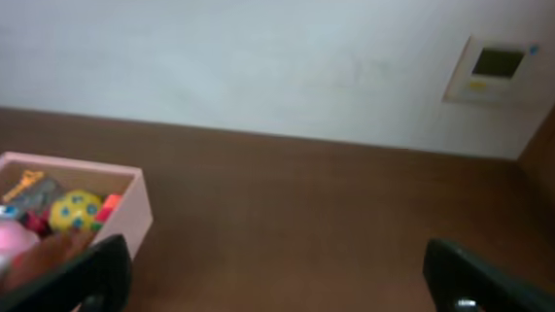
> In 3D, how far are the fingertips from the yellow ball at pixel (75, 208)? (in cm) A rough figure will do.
Approximately 41 centimetres.
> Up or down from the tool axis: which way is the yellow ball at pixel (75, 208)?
Down.
